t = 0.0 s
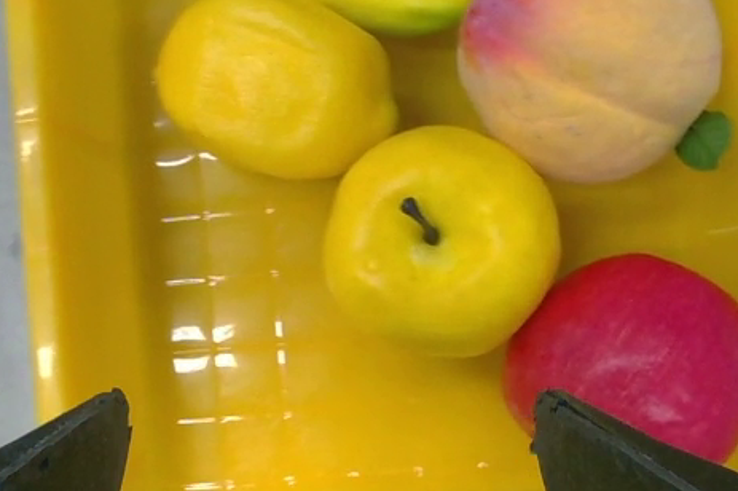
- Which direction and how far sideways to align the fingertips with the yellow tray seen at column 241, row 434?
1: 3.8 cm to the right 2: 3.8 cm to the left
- 2
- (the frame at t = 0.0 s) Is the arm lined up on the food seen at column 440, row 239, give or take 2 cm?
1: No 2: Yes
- 1
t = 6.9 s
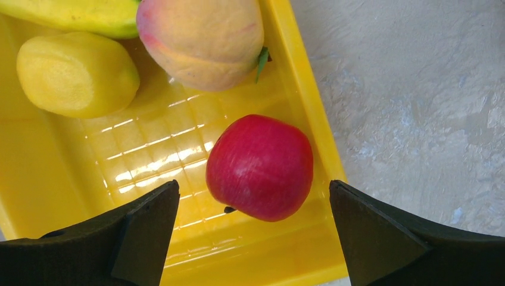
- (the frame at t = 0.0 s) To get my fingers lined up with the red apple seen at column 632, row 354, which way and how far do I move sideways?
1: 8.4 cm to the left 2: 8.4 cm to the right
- 2
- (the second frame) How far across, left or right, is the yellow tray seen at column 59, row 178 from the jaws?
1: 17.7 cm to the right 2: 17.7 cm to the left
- 2
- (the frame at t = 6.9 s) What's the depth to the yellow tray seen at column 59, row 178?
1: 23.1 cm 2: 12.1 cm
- 1
